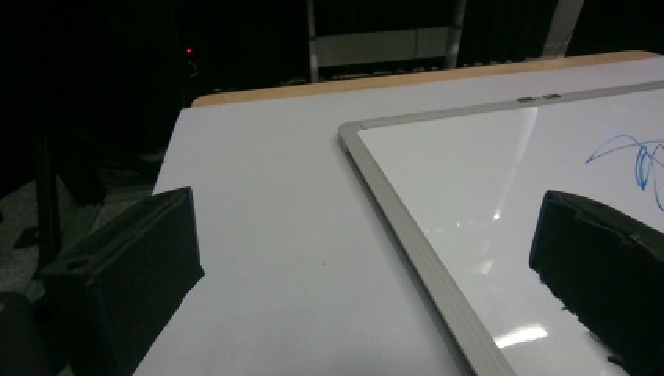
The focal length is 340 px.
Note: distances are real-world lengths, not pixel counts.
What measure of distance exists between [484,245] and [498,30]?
215.1cm

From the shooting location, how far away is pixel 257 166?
308mm

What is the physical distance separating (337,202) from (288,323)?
10.4 cm

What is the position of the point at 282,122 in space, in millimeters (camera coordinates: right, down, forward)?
(-55, -72, 376)

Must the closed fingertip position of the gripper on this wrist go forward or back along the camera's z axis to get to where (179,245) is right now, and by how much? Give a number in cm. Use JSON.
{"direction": "back", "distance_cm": 3.5}

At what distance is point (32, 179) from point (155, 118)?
66.4 cm

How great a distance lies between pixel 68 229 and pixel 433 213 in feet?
4.452

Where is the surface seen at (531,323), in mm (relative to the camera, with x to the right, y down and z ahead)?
(100, 68, 169)

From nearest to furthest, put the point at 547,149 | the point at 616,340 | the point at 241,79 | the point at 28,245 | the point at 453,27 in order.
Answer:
the point at 616,340 → the point at 547,149 → the point at 28,245 → the point at 453,27 → the point at 241,79

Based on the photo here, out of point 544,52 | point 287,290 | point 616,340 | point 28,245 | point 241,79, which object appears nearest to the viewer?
point 616,340

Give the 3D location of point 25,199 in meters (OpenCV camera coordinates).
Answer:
(-1.205, 0.044, 1.326)

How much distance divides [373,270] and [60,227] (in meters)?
1.230

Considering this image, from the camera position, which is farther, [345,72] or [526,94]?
[345,72]

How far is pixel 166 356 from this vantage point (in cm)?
16.9

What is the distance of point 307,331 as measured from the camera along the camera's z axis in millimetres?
177

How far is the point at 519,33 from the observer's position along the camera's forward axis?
198.5cm

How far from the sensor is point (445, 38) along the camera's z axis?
180.4 cm

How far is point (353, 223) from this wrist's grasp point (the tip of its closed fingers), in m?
0.130

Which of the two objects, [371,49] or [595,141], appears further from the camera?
[371,49]

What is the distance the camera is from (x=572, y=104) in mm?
366

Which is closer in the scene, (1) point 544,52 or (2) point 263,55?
(2) point 263,55

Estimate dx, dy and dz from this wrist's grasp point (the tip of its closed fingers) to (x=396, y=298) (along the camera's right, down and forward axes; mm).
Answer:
(27, 54, 77)

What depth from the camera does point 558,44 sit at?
2143 mm

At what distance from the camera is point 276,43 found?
178.8 cm

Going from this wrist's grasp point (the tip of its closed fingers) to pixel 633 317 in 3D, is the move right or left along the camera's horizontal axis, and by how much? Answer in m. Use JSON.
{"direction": "right", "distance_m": 0.047}

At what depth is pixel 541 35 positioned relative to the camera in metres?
2.018

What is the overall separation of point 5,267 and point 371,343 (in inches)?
54.18
